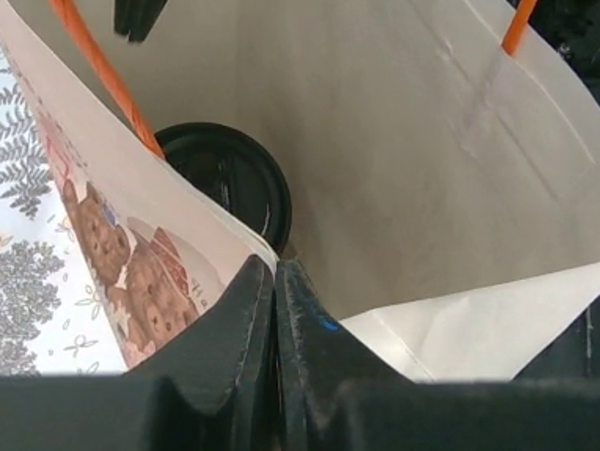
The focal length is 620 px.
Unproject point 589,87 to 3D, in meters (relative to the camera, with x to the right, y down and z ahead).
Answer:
(0.219, -0.104, 0.465)

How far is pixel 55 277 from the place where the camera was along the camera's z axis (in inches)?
16.11

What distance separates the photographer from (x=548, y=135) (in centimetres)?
17.8

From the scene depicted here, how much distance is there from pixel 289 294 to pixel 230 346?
0.084ft

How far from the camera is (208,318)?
0.337 ft

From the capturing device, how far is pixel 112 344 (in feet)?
1.275

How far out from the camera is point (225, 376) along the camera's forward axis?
78mm

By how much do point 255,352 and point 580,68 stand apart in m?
0.458

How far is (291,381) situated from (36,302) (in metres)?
0.366

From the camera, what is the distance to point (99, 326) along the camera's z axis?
39.4 centimetres

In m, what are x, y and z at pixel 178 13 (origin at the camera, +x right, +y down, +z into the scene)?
(-0.059, -0.104, 0.295)

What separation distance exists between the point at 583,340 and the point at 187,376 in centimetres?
36.2

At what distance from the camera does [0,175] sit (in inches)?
17.46

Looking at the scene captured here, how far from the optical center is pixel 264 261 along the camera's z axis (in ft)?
0.452

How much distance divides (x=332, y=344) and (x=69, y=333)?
34.1 cm

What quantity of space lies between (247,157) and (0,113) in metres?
0.276

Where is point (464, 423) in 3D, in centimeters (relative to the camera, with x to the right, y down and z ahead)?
(0.9, 1.0, 3.3)

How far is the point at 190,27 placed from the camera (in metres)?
0.301
